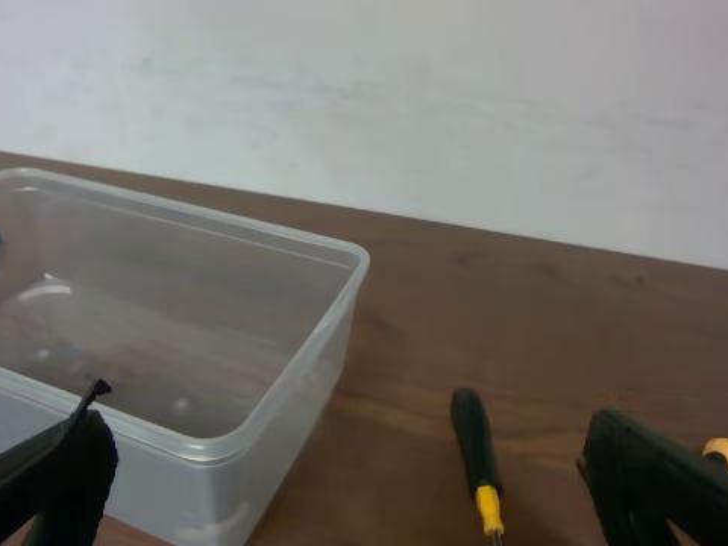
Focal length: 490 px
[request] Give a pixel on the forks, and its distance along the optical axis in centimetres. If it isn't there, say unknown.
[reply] unknown
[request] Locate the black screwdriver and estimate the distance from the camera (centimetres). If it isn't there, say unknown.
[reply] x=473, y=446, 30.1 centimetres
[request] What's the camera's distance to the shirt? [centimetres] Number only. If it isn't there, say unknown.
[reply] unknown
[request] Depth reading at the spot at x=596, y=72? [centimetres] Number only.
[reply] 50.4
